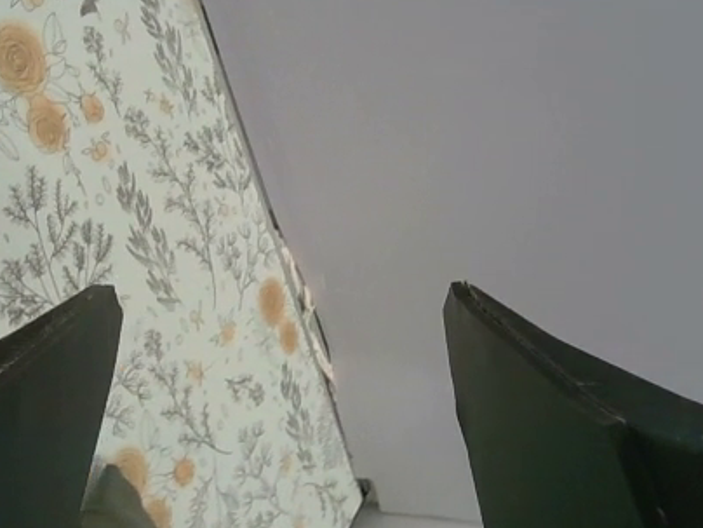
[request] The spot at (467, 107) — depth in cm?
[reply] 51.4
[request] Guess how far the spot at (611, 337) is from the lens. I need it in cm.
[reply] 56.2
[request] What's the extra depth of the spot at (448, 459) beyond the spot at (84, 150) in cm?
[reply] 28.6
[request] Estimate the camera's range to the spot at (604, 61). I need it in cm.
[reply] 46.3
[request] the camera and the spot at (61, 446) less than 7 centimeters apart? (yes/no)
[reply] no
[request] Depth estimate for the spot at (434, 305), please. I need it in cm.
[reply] 61.5
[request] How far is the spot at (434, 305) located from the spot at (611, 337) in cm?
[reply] 14.3
